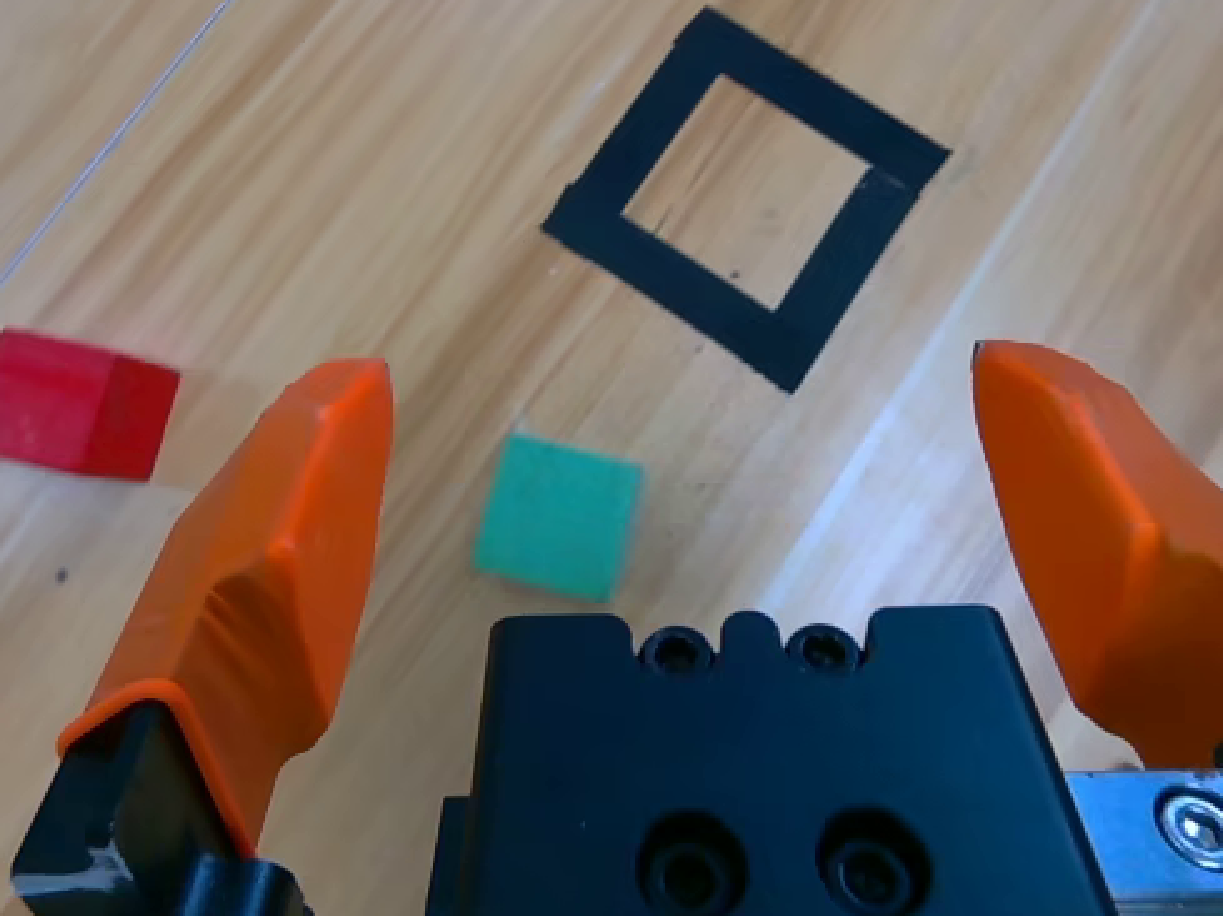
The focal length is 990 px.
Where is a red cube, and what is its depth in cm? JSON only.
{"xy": [68, 406], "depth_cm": 29.9}
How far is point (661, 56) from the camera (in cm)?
35.3
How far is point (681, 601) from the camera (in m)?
0.312
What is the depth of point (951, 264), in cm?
32.8
